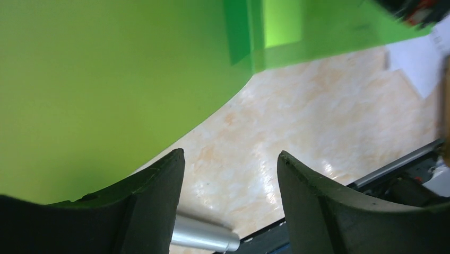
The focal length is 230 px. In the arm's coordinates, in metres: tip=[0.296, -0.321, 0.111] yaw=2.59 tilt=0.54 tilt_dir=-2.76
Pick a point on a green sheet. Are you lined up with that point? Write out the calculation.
Green sheet: pixel (122, 69)
Where the gripper would land: (196, 106)
Offset right in the image ≈ -0.062 m
Offset up in the image ≈ 0.043 m
Image right, in the arm's axes = (cos(yaw), sin(yaw)) = (cos(2.59), sin(2.59)) = (-0.852, 0.524)
Image up, in the arm's axes = (-sin(yaw), cos(yaw)) = (-0.524, -0.852)
Move = offset right · image right + offset up · image up = -0.062 · (-0.852, 0.524) + 0.043 · (-0.524, -0.852) = (0.030, -0.069) m
New position = tip + move = (0.296, -0.321) + (0.030, -0.069) = (0.326, -0.390) m
Length of the move = √(0.030² + (-0.069)²) = 0.075 m
Lined up (within 0.02 m)? 0.075 ≥ 0.02, so no
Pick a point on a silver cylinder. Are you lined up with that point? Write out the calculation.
Silver cylinder: pixel (199, 235)
Where the gripper would land: (196, 106)
Offset right in the image ≈ -0.010 m
Offset up in the image ≈ -0.165 m
Image right, in the arm's axes = (cos(yaw), sin(yaw)) = (cos(2.59), sin(2.59)) = (-0.852, 0.524)
Image up, in the arm's axes = (-sin(yaw), cos(yaw)) = (-0.524, -0.852)
Move = offset right · image right + offset up · image up = -0.010 · (-0.852, 0.524) + (-0.165) · (-0.524, -0.852) = (0.095, 0.135) m
New position = tip + move = (0.296, -0.321) + (0.095, 0.135) = (0.391, -0.186) m
Length of the move = √(0.095² + 0.135²) = 0.165 m
Lined up (within 0.02 m)? 0.165 ≥ 0.02, so no
